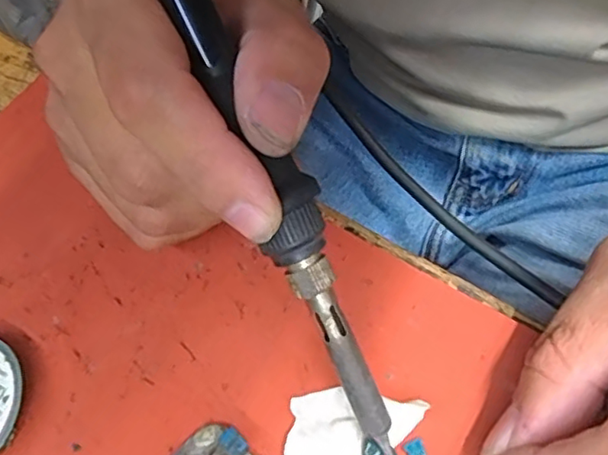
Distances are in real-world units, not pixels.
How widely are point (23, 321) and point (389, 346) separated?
0.125 metres

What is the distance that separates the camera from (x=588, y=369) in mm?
154

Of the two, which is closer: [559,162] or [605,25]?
[605,25]

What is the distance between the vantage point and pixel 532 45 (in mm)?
281

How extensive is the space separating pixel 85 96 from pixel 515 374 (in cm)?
15.0

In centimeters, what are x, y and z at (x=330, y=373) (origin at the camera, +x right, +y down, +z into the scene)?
(0.8, 4.5, 18.7)

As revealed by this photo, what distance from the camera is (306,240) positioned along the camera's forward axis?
6.11 inches

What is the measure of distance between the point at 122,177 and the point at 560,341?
12.4cm

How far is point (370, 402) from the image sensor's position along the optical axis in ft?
0.543

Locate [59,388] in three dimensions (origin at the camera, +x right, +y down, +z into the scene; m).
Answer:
(-0.079, 0.051, 0.190)

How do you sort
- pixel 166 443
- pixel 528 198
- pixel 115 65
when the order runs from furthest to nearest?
pixel 528 198
pixel 166 443
pixel 115 65

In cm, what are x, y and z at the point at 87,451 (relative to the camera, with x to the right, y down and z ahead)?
(-6.6, 6.7, 18.1)

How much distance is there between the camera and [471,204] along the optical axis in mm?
393

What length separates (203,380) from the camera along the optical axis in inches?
7.43

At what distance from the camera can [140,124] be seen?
138mm

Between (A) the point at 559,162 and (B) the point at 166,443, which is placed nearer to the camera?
(B) the point at 166,443

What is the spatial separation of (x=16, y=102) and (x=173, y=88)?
14.8 cm

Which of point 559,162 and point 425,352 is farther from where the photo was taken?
point 559,162

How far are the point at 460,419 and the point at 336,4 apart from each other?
9.74 inches

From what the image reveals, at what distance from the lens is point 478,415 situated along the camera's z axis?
0.179 metres

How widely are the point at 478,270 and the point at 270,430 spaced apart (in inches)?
9.11

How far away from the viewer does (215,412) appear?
184mm

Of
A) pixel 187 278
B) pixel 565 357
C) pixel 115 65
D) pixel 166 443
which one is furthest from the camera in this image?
pixel 187 278
